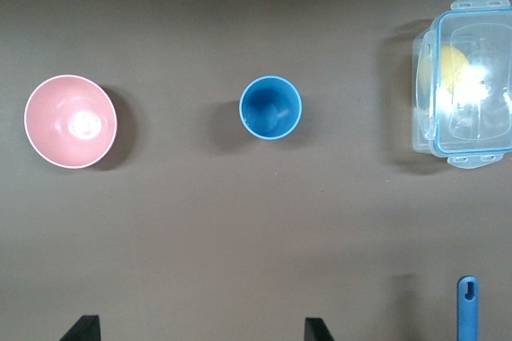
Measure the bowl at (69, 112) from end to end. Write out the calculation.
Actual size ~ 13.8 cm
Edge pixels: (70, 74), (70, 168)
Size in pixels = 168 - 74 = 94 px
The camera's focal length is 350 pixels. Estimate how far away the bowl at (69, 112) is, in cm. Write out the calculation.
Depth = focal length * actual size / size in pixels = 350 * 13.8 / 94 = 51.4 cm
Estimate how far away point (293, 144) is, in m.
0.575
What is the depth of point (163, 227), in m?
0.587
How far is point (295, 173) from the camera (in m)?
0.581
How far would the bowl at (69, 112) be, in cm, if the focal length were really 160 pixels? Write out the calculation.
Depth = focal length * actual size / size in pixels = 160 * 13.8 / 94 = 23.5 cm
